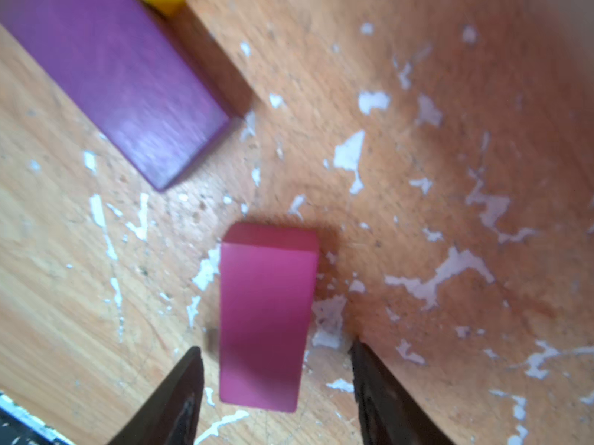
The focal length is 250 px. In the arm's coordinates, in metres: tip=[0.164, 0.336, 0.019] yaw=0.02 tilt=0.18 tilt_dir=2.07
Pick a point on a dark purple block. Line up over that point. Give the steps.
Dark purple block: at (98, 45)
Going straight down, the gripper lands at: (280, 360)
Error right in the picture ≈ -0.042 m
Error up in the picture ≈ 0.096 m
Picture right, in the arm's axes = (cos(yaw), sin(yaw)) = (cos(0.02), sin(0.02)) = (1.000, 0.020)
Picture up, in the arm's axes = (-sin(yaw), cos(yaw)) = (-0.020, 1.000)
Move = error right · picture right + error up · picture up = -0.042 · (1.000, 0.020) + 0.096 · (-0.020, 1.000) = (-0.044, 0.095) m
Goal = tip + move = (0.164, 0.336) + (-0.044, 0.095) = (0.120, 0.431) m
Length of the move = √((-0.044)² + 0.095²) = 0.105 m
Lined up before the move (within 0.02 m)? 0.105 ≥ 0.02, so no
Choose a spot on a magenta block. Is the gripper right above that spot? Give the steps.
Magenta block: at (269, 257)
Going straight down, the gripper lands at: (280, 360)
Error right in the picture ≈ -0.002 m
Error up in the picture ≈ 0.045 m
Picture right, in the arm's axes = (cos(yaw), sin(yaw)) = (cos(0.02), sin(0.02)) = (1.000, 0.020)
Picture up, in the arm's axes = (-sin(yaw), cos(yaw)) = (-0.020, 1.000)
Move = error right · picture right + error up · picture up = -0.002 · (1.000, 0.020) + 0.045 · (-0.020, 1.000) = (-0.003, 0.045) m
Goal = tip + move = (0.164, 0.336) + (-0.003, 0.045) = (0.161, 0.381) m
Length of the move = √((-0.003)² + 0.045²) = 0.045 m
Lined up (within 0.02 m)? 0.045 ≥ 0.02, so no
